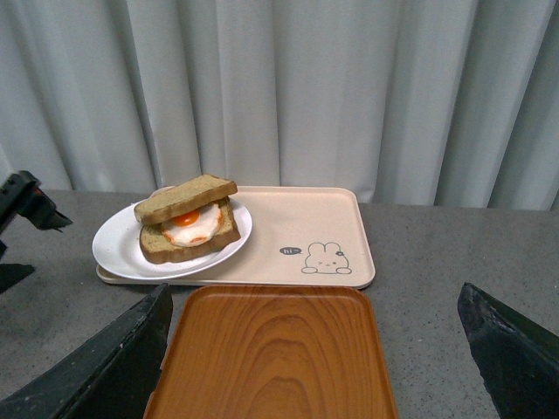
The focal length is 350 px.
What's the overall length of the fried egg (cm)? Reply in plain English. A ruler laid along the fried egg would read about 8.3 cm.
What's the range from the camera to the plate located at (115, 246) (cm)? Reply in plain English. Along the camera's viewing axis, the plate located at (115, 246) is 49.9 cm out.
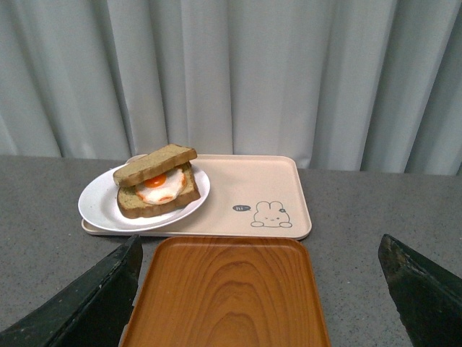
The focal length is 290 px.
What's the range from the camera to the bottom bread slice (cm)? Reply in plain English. Along the camera's viewing axis, the bottom bread slice is 47.5 cm out.
